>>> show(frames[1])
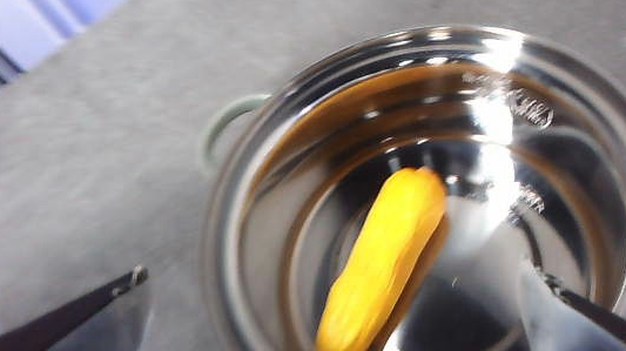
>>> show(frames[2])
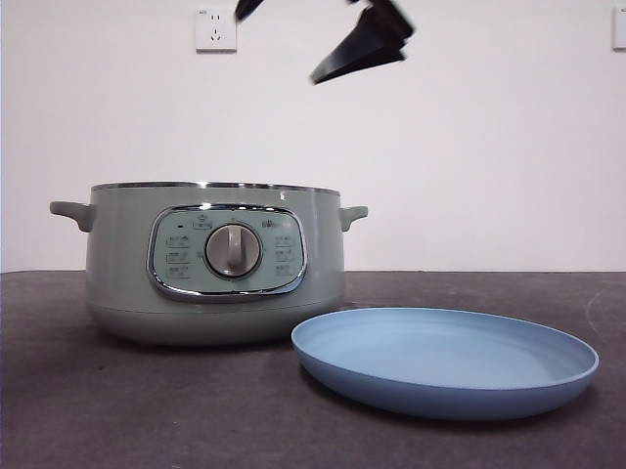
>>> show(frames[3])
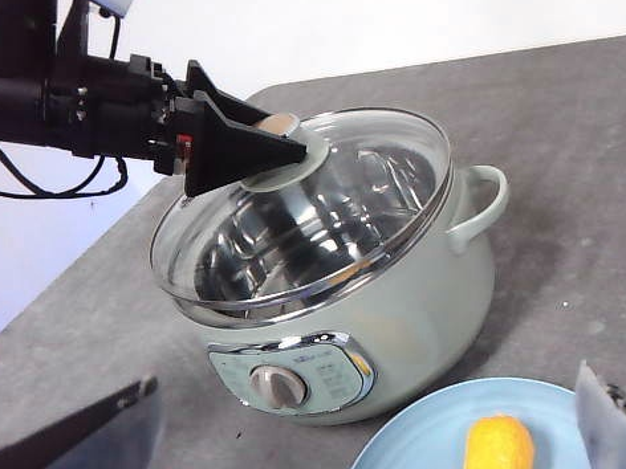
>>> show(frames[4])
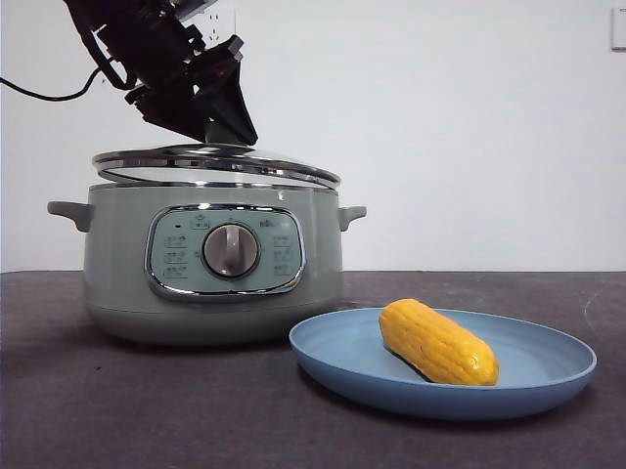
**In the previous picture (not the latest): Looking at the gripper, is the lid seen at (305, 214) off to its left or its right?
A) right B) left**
B

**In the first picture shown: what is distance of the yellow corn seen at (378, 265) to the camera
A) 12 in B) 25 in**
A

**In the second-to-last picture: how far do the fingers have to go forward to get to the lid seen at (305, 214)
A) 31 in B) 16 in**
B

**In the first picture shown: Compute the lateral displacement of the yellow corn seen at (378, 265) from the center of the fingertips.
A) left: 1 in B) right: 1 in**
B

